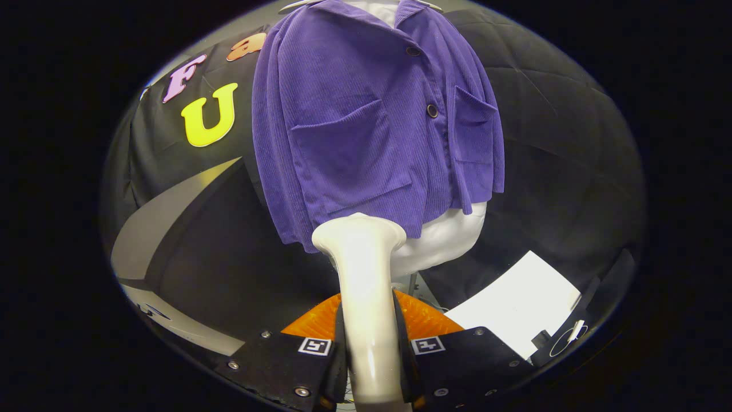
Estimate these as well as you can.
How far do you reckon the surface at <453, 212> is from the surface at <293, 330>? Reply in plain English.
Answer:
Roughly 12.6 inches.
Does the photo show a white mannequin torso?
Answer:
yes
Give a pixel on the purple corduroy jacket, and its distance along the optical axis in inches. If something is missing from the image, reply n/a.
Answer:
<372, 120>, 8.8 inches
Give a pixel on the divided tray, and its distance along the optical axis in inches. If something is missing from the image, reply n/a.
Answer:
n/a
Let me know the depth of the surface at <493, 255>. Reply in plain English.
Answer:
30.3 inches from the camera.
